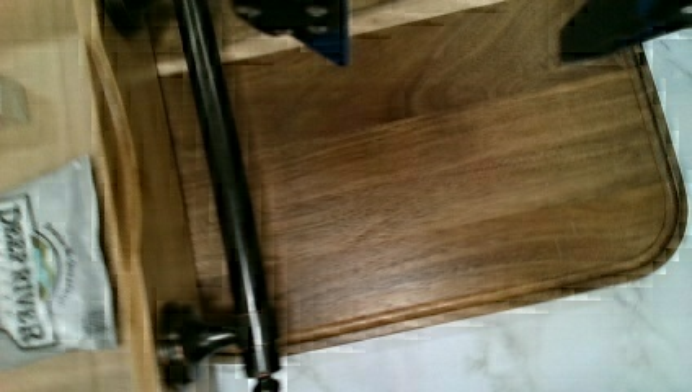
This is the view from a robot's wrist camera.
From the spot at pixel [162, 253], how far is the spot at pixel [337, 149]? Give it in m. Somewhere around 0.144 metres.
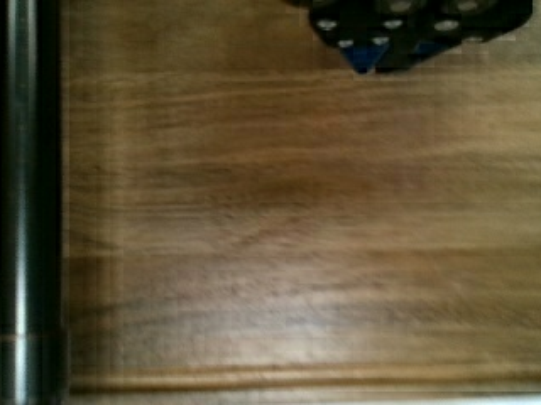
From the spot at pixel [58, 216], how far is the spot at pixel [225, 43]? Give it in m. Somewhere around 0.122 metres.
